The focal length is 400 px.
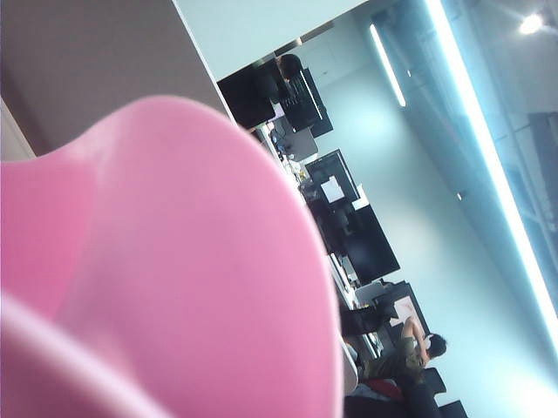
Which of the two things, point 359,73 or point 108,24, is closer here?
point 108,24

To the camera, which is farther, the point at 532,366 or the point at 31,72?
the point at 532,366

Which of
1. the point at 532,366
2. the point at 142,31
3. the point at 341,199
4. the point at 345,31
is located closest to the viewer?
the point at 142,31

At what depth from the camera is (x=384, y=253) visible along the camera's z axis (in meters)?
3.421

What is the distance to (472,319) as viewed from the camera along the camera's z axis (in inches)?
172.76

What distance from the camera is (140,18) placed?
0.567 m

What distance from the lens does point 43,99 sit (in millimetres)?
606

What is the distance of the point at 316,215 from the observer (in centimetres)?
352.5

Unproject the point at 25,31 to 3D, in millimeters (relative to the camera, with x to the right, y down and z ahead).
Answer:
(-381, -260, 584)

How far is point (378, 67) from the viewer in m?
4.975

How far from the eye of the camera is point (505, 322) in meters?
4.345

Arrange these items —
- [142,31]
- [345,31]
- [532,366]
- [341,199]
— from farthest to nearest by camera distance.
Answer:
[345,31]
[532,366]
[341,199]
[142,31]

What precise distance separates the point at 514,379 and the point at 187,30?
496.6 centimetres

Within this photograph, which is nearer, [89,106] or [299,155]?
[89,106]

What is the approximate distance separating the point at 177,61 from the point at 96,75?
12.6 cm

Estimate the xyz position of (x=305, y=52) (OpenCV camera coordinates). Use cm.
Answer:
(27.4, -197.5, 505.8)

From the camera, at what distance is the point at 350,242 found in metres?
3.456

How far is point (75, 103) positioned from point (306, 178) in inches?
120.19

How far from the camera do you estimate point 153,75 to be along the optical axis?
58.5cm

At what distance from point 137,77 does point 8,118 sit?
0.657 ft

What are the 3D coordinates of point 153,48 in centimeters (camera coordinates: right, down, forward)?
(-18.8, -23.1, 57.6)

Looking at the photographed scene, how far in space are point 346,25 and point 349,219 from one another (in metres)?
2.804

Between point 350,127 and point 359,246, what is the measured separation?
2.036m
